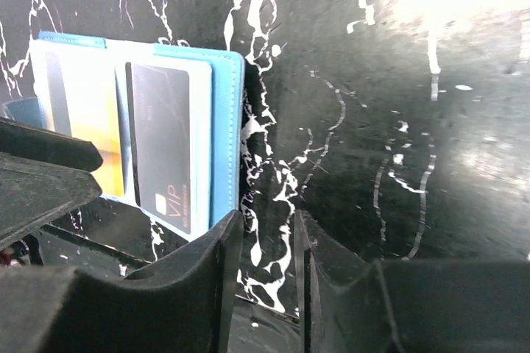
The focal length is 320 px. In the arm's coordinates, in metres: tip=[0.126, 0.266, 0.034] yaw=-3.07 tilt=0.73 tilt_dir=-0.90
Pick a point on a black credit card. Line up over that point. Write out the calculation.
Black credit card: pixel (157, 84)
Going straight down, the gripper lands at: (285, 203)
Error right in the picture: about -0.059 m
Error up in the picture: about 0.060 m
Picture right, in the arm's axes = (cos(yaw), sin(yaw)) = (cos(-3.07), sin(-3.07)) = (-0.997, -0.072)
Picture up, in the arm's axes = (-sin(yaw), cos(yaw)) = (0.072, -0.997)
Move = error right * picture right + error up * picture up = -0.059 * (-0.997, -0.072) + 0.060 * (0.072, -0.997) = (0.063, -0.056) m
Goal = tip + move = (0.126, 0.266) + (0.063, -0.056) = (0.189, 0.210) m
Distance to move = sqrt(0.063^2 + (-0.056)^2) = 0.084 m
Already lined up (within 0.02 m)? 0.084 >= 0.02, so no
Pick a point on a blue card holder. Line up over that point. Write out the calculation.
Blue card holder: pixel (224, 62)
Going straight down, the gripper lands at: (285, 203)
Error right in the picture: about -0.017 m
Error up in the picture: about 0.069 m
Picture right, in the arm's axes = (cos(yaw), sin(yaw)) = (cos(-3.07), sin(-3.07)) = (-0.997, -0.072)
Picture up, in the arm's axes = (-sin(yaw), cos(yaw)) = (0.072, -0.997)
Move = error right * picture right + error up * picture up = -0.017 * (-0.997, -0.072) + 0.069 * (0.072, -0.997) = (0.022, -0.068) m
Goal = tip + move = (0.126, 0.266) + (0.022, -0.068) = (0.148, 0.198) m
Distance to move = sqrt(0.022^2 + (-0.068)^2) = 0.071 m
Already lined up (within 0.02 m)? 0.071 >= 0.02, so no
